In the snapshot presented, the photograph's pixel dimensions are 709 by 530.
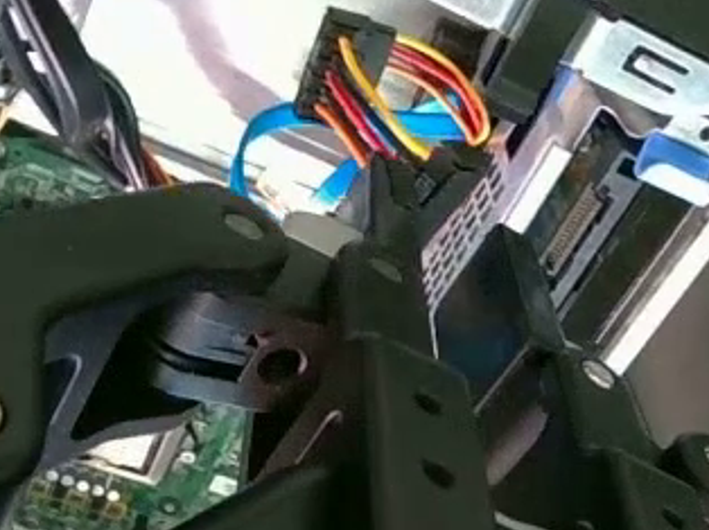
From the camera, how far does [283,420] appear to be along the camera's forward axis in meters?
0.121

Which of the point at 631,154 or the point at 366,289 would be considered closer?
the point at 366,289

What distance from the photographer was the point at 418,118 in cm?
24.2

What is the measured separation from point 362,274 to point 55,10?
0.395 feet

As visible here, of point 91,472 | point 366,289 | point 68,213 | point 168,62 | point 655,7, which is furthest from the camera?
point 91,472

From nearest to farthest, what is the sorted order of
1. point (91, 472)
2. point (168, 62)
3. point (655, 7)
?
point (655, 7) < point (168, 62) < point (91, 472)

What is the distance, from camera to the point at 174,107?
34.6 cm

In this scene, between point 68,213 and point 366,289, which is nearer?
point 68,213

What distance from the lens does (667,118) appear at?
18.0cm

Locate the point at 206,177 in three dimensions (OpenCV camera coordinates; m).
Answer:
(-0.058, -0.035, 0.358)

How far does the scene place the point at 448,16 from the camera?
30.3 centimetres

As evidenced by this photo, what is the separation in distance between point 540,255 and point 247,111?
0.568ft

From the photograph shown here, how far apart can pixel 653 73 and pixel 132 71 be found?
0.740ft

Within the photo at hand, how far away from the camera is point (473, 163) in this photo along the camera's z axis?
0.530 feet

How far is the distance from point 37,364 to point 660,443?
254 mm

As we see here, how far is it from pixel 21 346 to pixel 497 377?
0.241ft

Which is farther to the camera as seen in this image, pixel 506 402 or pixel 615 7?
pixel 615 7

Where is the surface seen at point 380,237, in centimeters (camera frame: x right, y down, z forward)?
(0.4, -0.4, 14.0)

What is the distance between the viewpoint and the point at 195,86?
0.342 meters

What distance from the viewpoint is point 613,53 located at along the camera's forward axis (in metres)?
0.163

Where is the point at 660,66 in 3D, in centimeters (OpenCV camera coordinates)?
(5.6, -3.6, 16.3)

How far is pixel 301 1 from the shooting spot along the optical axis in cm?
32.5

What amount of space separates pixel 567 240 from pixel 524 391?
7.9 cm
